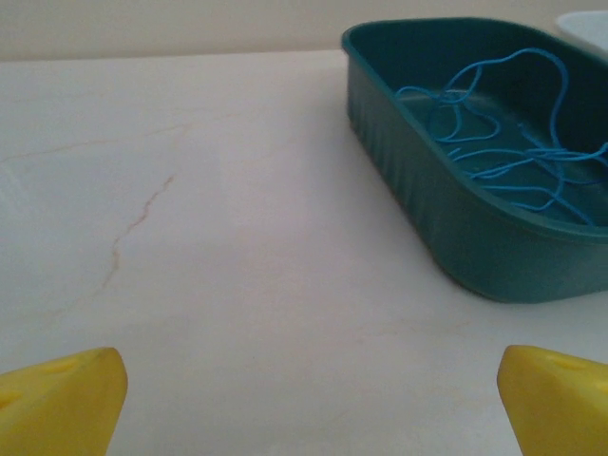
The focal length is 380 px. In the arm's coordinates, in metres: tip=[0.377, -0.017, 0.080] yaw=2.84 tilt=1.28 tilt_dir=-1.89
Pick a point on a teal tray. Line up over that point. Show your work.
Teal tray: at (447, 237)
Going straight down, the gripper lands at: (305, 451)
Offset right in the picture ≈ 0.068 m
Offset up in the picture ≈ 0.083 m
Picture right, in the arm's axes = (cos(yaw), sin(yaw)) = (cos(2.84), sin(2.84)) = (-0.955, 0.297)
Picture up, in the arm's axes = (-sin(yaw), cos(yaw)) = (-0.297, -0.955)
Move = offset right × picture right + offset up × picture up = 0.068 × (-0.955, 0.297) + 0.083 × (-0.297, -0.955) = (-0.090, -0.059) m
New position = tip + move = (0.377, -0.017) + (-0.090, -0.059) = (0.287, -0.076) m
Distance to move = √((-0.090)² + (-0.059)²) = 0.108 m
Lined up to begin with (within 0.02 m)? 0.108 ≥ 0.02, so no
